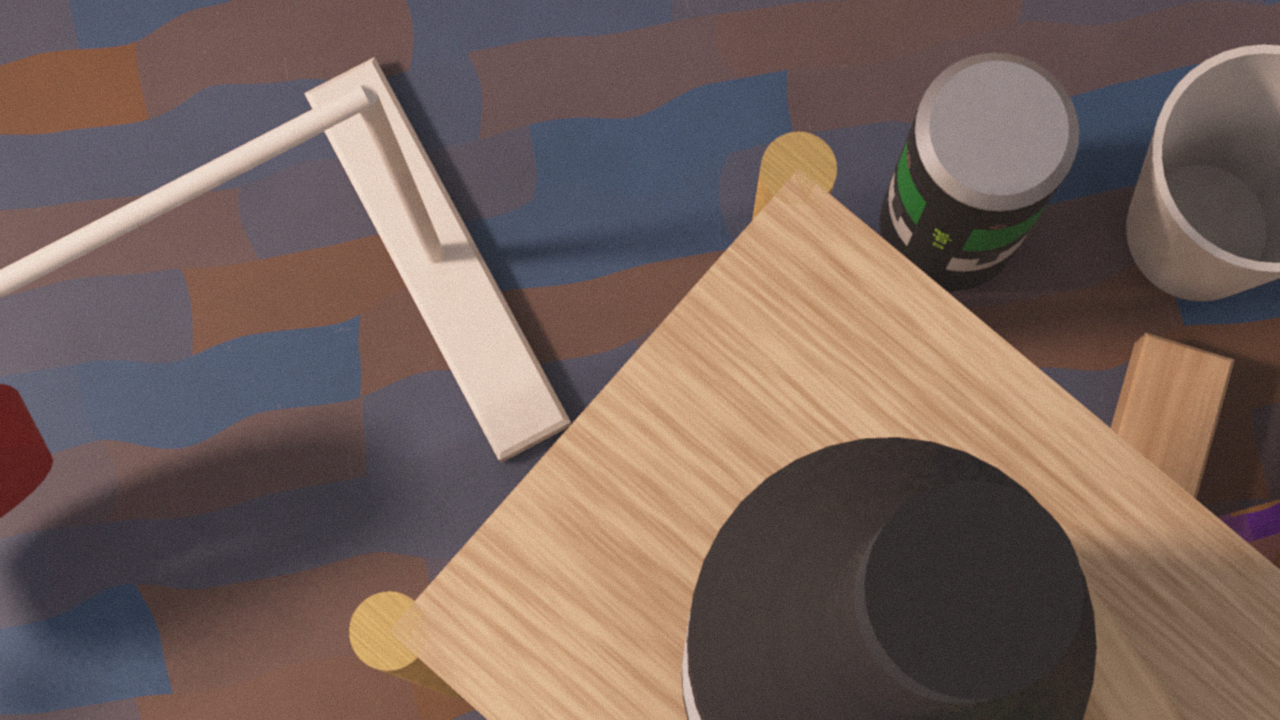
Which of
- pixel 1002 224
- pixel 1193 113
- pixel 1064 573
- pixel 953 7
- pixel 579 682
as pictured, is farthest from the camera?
pixel 953 7

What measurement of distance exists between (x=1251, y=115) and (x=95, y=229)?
414 mm

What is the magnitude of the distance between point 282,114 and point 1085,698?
1.751 ft

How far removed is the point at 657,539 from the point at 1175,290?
0.32m

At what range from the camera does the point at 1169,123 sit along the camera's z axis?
79.4cm

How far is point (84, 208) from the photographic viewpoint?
87.7 centimetres

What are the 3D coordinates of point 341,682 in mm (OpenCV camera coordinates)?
(-110, 119, 844)

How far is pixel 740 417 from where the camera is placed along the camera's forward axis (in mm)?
623

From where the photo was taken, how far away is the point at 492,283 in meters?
0.86

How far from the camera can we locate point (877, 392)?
0.62 metres

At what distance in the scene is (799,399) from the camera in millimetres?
624

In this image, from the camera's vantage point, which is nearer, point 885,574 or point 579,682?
point 885,574

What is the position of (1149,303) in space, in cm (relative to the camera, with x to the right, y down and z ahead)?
(19.2, -2.1, 86.6)

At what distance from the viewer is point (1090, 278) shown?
86.8cm

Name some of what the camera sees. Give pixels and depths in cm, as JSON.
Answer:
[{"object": "block", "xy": [1172, 406], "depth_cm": 83.6}, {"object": "cup", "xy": [1213, 180], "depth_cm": 87.0}]

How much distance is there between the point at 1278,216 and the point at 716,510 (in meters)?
0.33

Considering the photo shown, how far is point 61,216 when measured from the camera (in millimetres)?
877

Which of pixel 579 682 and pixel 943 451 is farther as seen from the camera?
pixel 579 682
